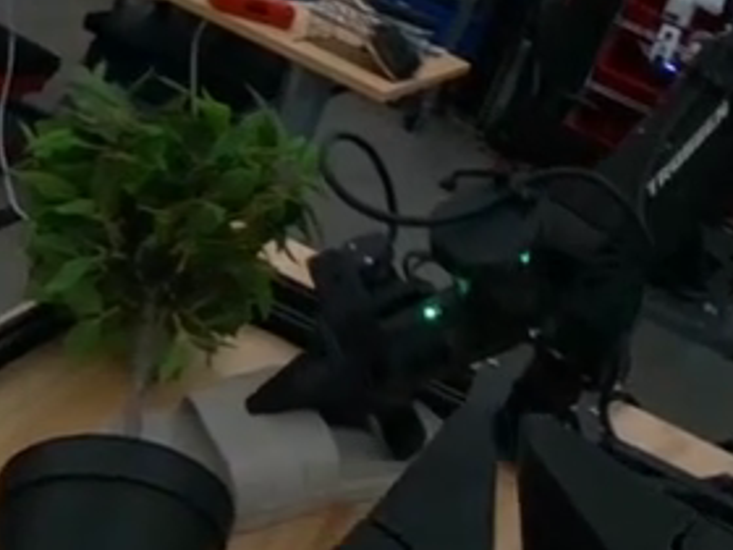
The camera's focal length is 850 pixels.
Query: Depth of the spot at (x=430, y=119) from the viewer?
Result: From the lens, the spot at (x=430, y=119) is about 459.3 cm away.
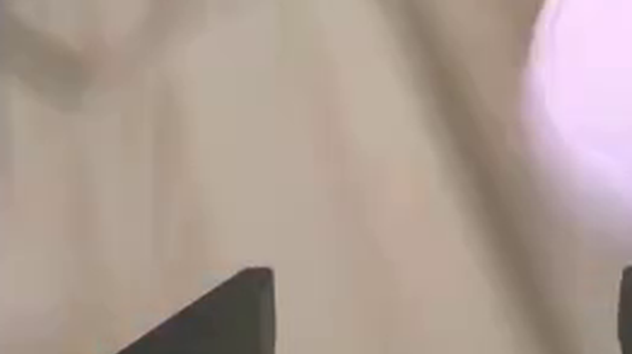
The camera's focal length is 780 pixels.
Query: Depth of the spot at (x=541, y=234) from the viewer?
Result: From the lens, the spot at (x=541, y=234) is about 35.7 cm away.
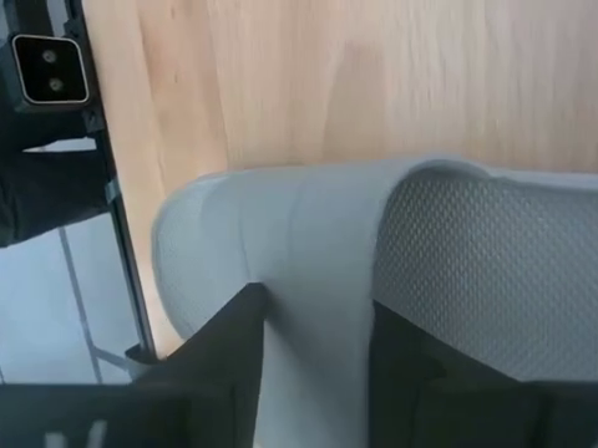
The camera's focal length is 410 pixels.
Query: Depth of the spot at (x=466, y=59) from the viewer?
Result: From the lens, the spot at (x=466, y=59) is about 11.5 cm away.
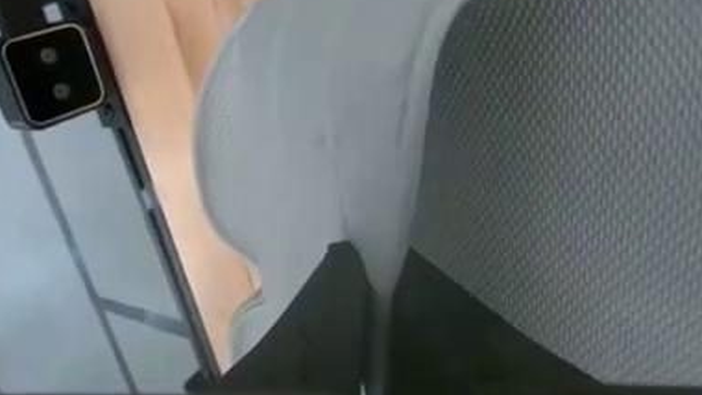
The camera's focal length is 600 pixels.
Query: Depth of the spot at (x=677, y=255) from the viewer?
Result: From the lens, the spot at (x=677, y=255) is about 14.0 cm away.
